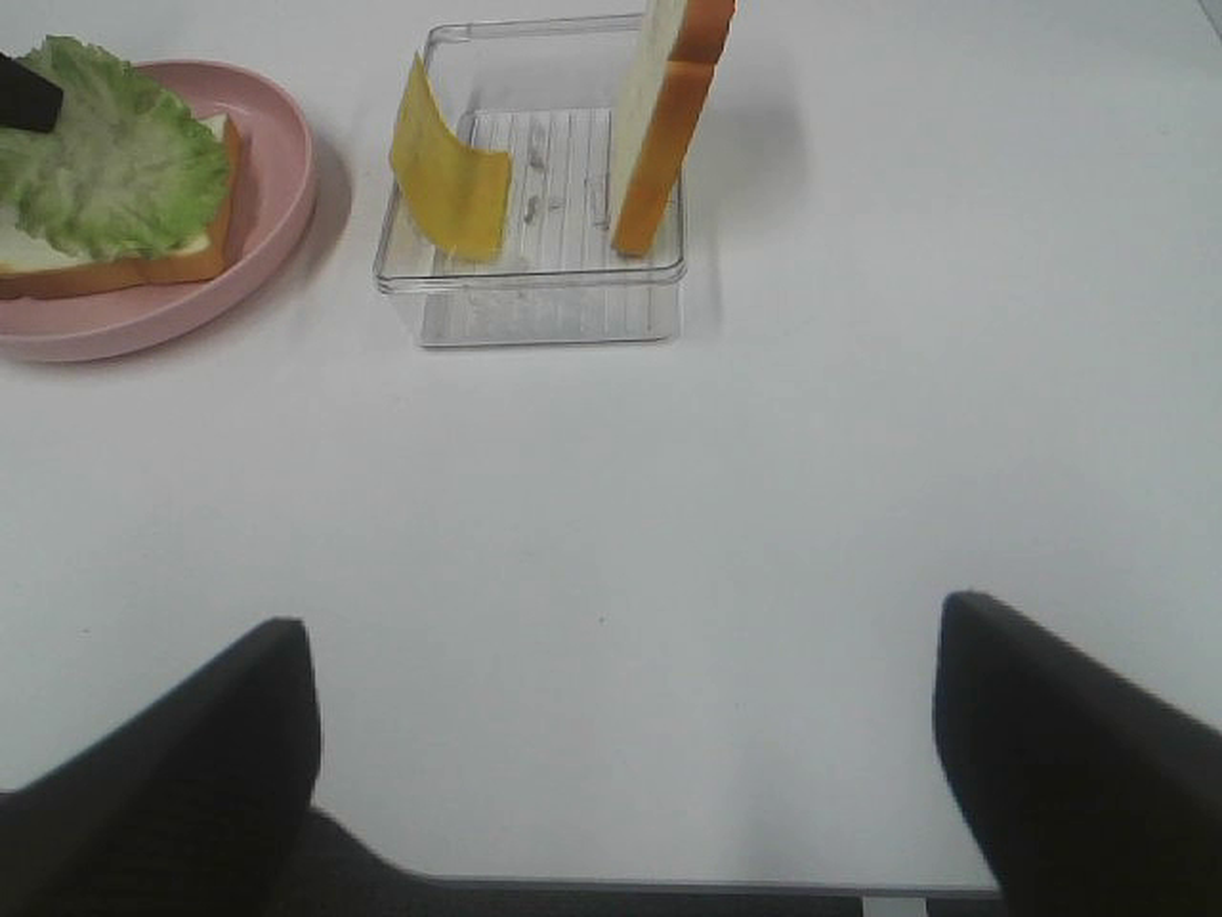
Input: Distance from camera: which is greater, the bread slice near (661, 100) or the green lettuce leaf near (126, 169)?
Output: That's the green lettuce leaf.
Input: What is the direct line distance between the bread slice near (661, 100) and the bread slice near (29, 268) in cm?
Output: I get 30.9 centimeters.
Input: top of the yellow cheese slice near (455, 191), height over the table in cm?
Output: Its top is 6.4 centimeters up.
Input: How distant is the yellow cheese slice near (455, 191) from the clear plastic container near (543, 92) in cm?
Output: Around 9.3 centimeters.
